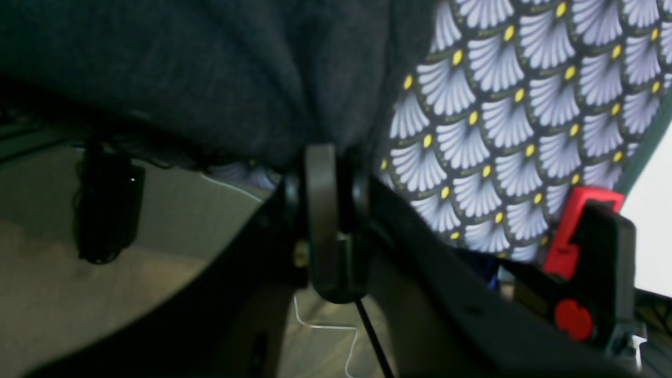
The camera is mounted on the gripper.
Input: How far from the camera would you say the spot at pixel (69, 311) is? Report lengths in centimetres.
Output: 92.5 centimeters
Input: Find the depth of the spot at pixel (101, 297). Report lengths in centimetres.
Output: 93.5 centimeters
Input: camera to the spot at pixel (176, 10) distance pls
Report lengths in centimetres.
Output: 12.3 centimeters
Input: What is the distance between the camera and the spot at pixel (337, 363)? Report lengths in centimetres.
Output: 116.5 centimeters
Input: Of the spot at pixel (632, 186) and the spot at pixel (423, 161), which has the smaller depth?
Output: The spot at pixel (423, 161)
Input: dist the spot at pixel (423, 161) to the spot at pixel (69, 311)? Report lengths in centimetres.
Output: 115.5 centimeters
Input: What's the length of the vector from the spot at pixel (444, 2) to the spot at pixel (176, 10)? Report lengths in centimetres.
Output: 11.0 centimeters
